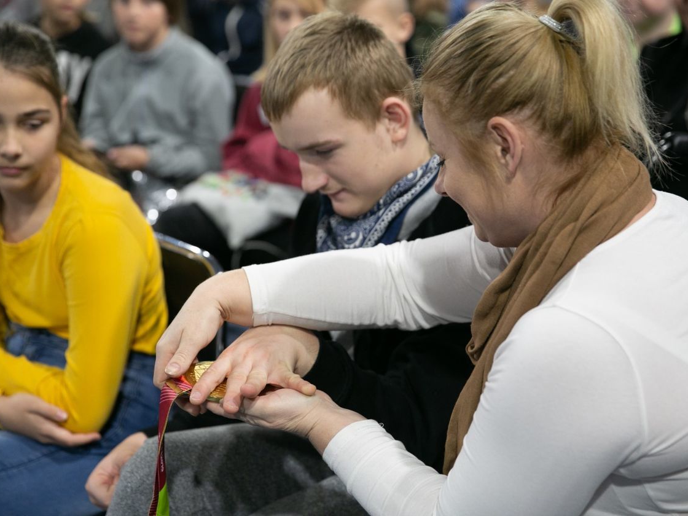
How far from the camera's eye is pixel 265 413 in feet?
3.74

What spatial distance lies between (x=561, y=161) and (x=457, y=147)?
0.42 feet

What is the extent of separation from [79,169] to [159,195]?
1.49m

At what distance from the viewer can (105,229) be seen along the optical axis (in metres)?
1.59

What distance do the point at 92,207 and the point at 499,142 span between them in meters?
0.93

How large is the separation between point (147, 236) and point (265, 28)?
78.9 inches

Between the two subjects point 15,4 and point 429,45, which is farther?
point 15,4

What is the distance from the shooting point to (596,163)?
3.32 feet

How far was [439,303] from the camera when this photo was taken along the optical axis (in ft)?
4.39

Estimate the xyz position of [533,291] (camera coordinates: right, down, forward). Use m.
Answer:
(0.23, 0.04, 0.99)

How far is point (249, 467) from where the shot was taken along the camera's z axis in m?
1.37

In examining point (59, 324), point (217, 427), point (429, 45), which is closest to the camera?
point (429, 45)

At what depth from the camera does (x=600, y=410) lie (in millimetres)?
874

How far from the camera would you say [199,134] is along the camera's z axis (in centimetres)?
338

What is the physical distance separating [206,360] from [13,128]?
24.6 inches

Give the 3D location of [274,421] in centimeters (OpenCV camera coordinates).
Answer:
(-10, 23, 115)

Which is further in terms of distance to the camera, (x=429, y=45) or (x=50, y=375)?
(x=50, y=375)

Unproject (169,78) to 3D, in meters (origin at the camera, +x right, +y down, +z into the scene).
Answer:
(-0.73, -0.75, 3.44)

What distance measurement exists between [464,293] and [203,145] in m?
2.26

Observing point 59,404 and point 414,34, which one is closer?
point 59,404

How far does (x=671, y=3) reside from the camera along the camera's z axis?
3124mm

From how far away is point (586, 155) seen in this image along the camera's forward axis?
1.02 metres

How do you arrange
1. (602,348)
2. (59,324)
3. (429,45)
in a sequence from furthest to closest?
(59,324), (429,45), (602,348)
